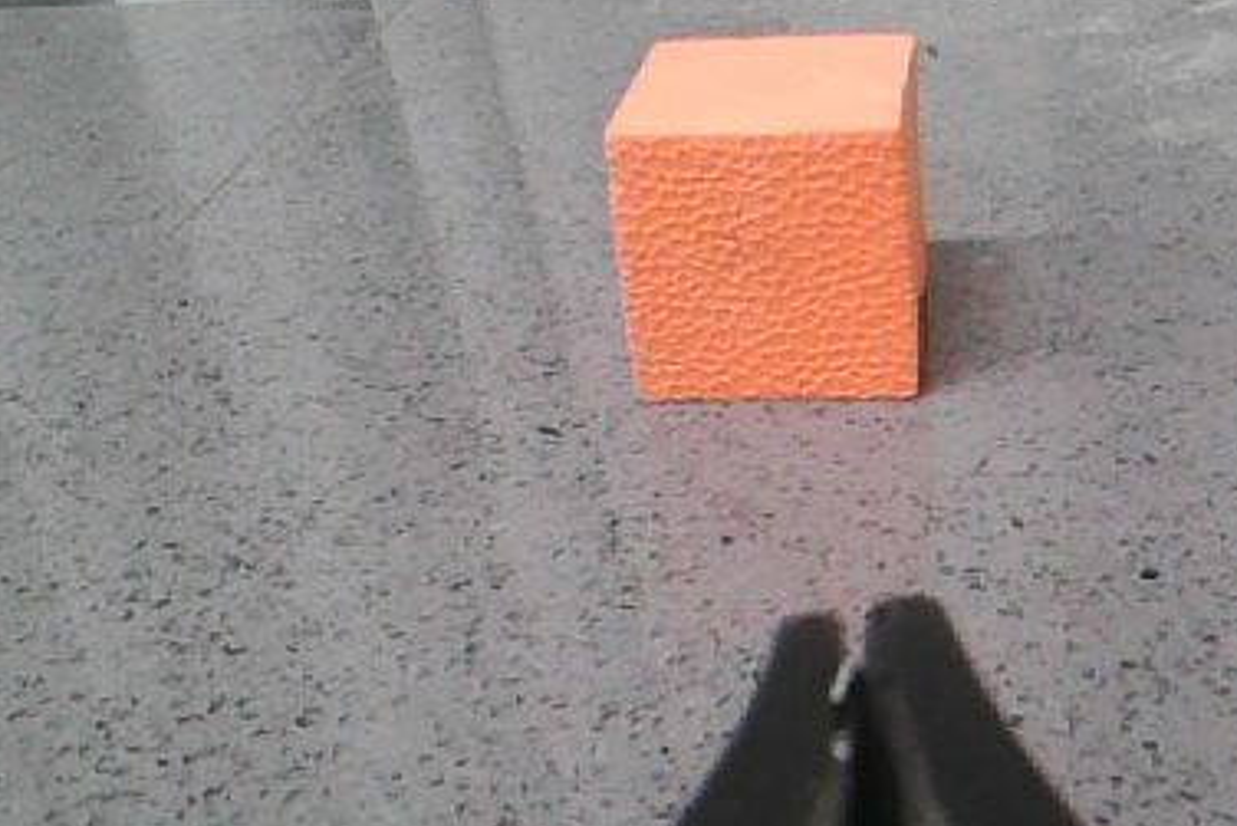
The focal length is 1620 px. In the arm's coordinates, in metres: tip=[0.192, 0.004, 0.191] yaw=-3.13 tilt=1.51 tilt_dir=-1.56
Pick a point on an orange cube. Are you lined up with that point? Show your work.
Orange cube: at (768, 215)
Going straight down, the gripper lands: below the image
Gap right in the image ≈ -0.024 m
Gap up in the image ≈ 0.204 m
Image right, in the arm's axes = (cos(yaw), sin(yaw)) = (cos(-3.13), sin(-3.13)) = (-1.000, -0.012)
Image up, in the arm's axes = (-sin(yaw), cos(yaw)) = (0.012, -1.000)
Move = gap right × image right + gap up × image up = -0.024 × (-1.000, -0.012) + 0.204 × (0.012, -1.000) = (0.026, -0.204) m
Target = tip + move = (0.192, 0.004) + (0.026, -0.204) = (0.218, -0.200) m
Distance to move = √(0.026² + (-0.204)²) = 0.206 m
Lined up (within 0.02 m)? 0.206 ≥ 0.02, so no
